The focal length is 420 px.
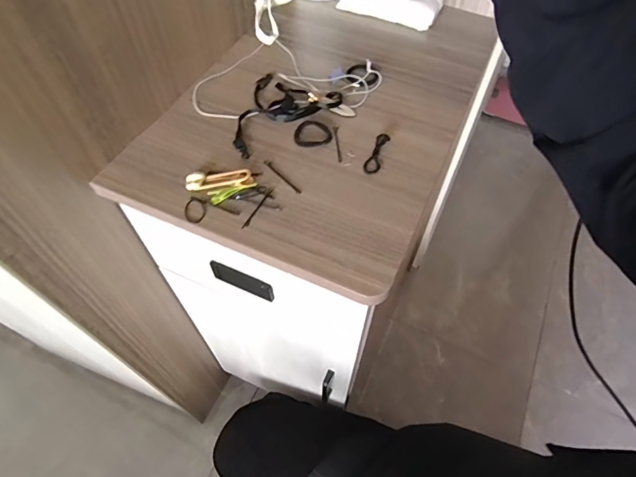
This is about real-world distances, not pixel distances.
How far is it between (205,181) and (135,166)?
0.253 feet

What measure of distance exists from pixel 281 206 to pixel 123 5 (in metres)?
0.217

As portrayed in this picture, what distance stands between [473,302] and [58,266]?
0.991 m

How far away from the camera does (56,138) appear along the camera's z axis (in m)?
0.361

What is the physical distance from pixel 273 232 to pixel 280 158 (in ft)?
0.296

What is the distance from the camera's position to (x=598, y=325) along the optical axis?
1110mm

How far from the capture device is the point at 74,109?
36.6 cm

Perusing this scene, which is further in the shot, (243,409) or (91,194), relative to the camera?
(243,409)

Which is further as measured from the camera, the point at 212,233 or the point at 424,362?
the point at 424,362

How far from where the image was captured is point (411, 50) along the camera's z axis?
0.544 meters

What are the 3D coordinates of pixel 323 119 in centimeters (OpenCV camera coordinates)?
(0.7, -12.8, 45.6)

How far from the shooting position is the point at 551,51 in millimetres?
316

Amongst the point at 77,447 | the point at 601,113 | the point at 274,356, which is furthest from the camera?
the point at 77,447

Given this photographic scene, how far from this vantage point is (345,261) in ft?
1.181

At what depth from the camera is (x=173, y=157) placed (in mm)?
430

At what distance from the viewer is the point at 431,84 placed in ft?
1.647

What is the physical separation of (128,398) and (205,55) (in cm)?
79.4

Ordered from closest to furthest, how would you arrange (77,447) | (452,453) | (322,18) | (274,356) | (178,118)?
(178,118), (452,453), (322,18), (274,356), (77,447)

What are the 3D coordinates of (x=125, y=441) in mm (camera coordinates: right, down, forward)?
(-420, 447, 924)

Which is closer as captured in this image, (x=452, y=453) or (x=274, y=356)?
(x=452, y=453)

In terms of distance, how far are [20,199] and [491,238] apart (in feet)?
3.997

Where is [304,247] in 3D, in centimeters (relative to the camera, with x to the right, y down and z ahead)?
(-1.1, 0.8, 36.6)

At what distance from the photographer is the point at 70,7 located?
1.090 feet
